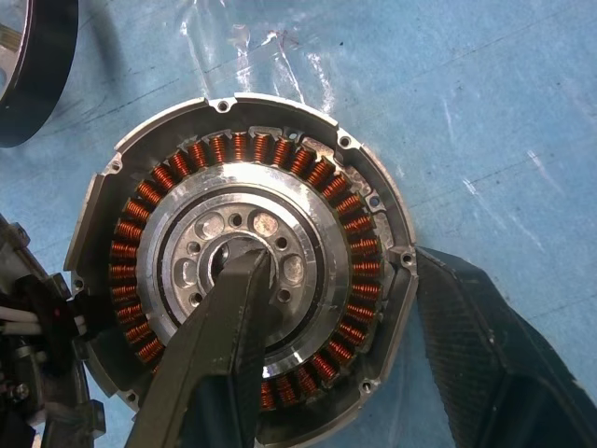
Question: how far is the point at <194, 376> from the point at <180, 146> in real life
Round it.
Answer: 8 cm

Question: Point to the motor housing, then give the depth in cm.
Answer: <298, 322>, 11 cm

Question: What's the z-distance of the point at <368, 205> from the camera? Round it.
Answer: 11 cm

